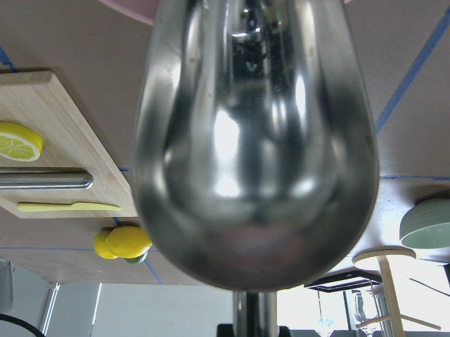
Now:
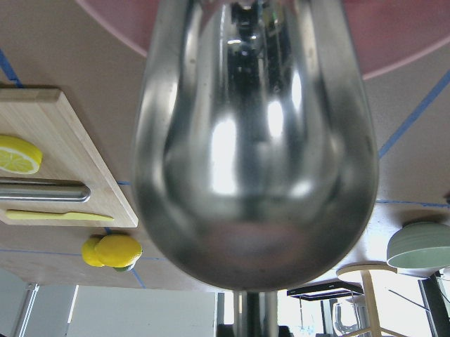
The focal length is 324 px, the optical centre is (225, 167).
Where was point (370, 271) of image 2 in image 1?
[387, 257]
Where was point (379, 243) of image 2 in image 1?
[392, 225]
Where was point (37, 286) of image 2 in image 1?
[58, 284]
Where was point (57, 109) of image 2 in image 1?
[49, 90]
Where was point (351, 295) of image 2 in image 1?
[371, 285]
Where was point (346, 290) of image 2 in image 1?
[365, 279]
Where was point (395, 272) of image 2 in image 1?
[414, 257]
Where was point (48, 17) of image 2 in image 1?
out of view
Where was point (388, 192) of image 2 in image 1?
[394, 165]
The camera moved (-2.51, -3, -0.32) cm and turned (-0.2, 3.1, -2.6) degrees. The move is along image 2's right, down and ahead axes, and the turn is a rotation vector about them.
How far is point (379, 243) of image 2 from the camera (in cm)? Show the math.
Match in image 1: (392, 225)
Lens distortion: small
Without the rotation = (392, 225) rotated by (0.2, -3.1, 2.6) degrees = (368, 229)
Shift in y = 229 - 243 = -14 px
Pixels from centre = 229 - 167 = 62 px
Depth = (focal length × move down - pixels from centre × move ahead) / shift = (324 × (-3) - 62 × (-0.32)) / (-14) = (-972 - (-19.84)) / (-14) = -952.16 / (-14) = 68.0 cm
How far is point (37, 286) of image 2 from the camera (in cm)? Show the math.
Match in image 1: (58, 284)
Lens distortion: small
Without the rotation = (58, 284) rotated by (0.2, -3.1, 2.6) degrees = (30, 278)
Shift in y = 278 - 286 = -8 px, too small to triangulate
Estimated depth ≈ 121.5 cm
